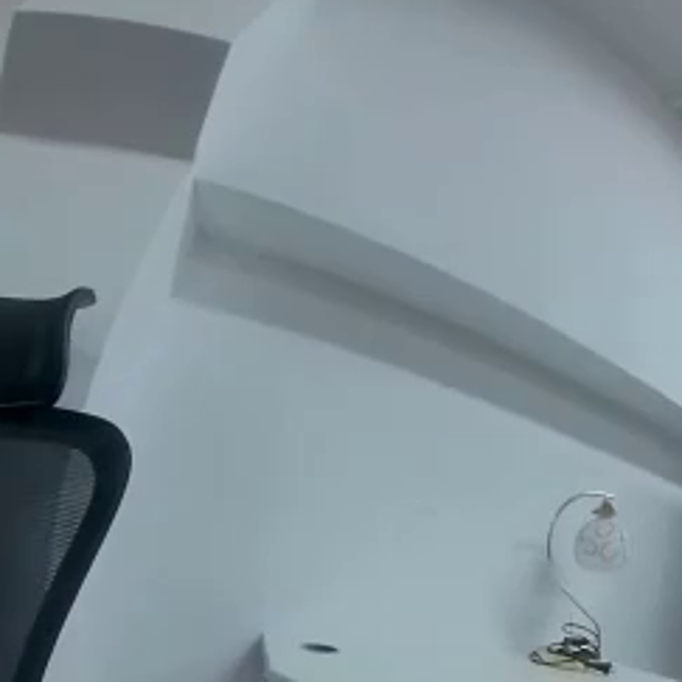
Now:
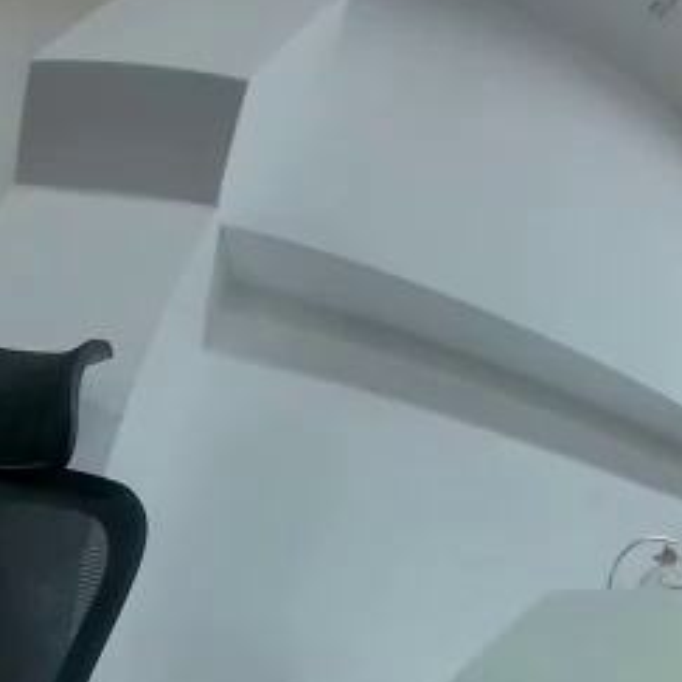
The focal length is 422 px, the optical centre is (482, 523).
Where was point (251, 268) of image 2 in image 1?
[223, 222]
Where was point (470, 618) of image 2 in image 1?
[422, 561]
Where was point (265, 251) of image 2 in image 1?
[238, 207]
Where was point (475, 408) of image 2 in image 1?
[433, 365]
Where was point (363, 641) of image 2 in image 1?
[322, 579]
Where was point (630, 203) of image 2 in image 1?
[596, 176]
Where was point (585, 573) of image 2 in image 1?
[530, 525]
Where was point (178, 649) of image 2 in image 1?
[147, 586]
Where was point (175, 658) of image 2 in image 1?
[145, 594]
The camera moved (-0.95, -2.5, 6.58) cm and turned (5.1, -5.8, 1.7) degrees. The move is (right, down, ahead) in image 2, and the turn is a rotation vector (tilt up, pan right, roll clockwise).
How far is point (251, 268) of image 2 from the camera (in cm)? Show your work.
Same point in image 1: (223, 222)
Lens distortion: too large to triangulate
Estimated depth ≈ 64.6 cm
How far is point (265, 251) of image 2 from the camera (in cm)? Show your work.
Same point in image 1: (238, 207)
Lens distortion: too large to triangulate
Estimated depth ≈ 60.9 cm
